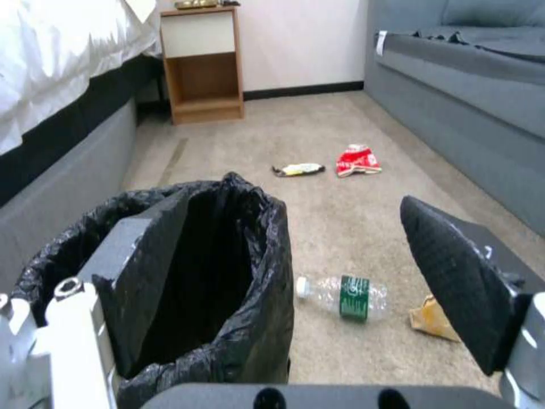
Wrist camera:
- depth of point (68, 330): 7 cm
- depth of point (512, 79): 73 cm
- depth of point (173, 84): 154 cm
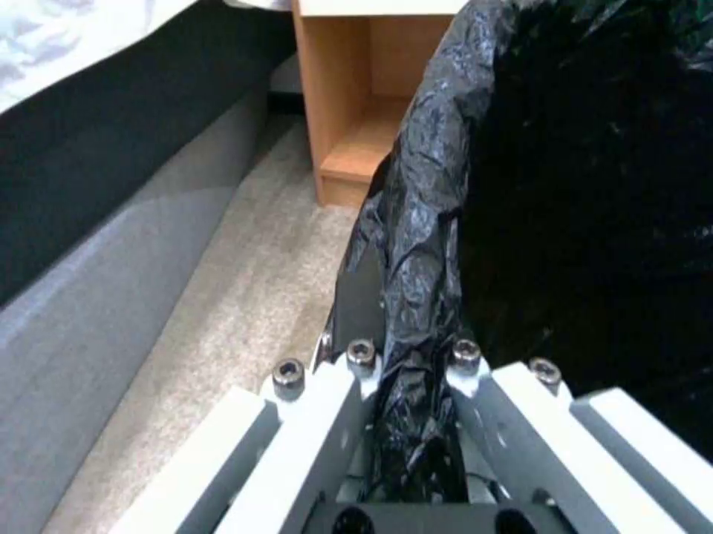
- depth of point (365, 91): 87 cm
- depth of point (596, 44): 16 cm
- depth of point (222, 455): 7 cm
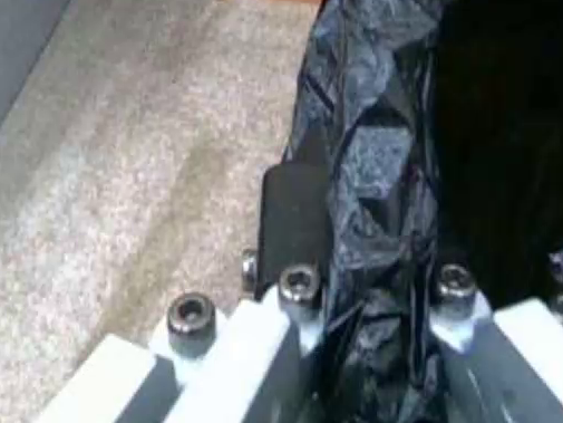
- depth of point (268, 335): 9 cm
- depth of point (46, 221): 50 cm
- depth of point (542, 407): 7 cm
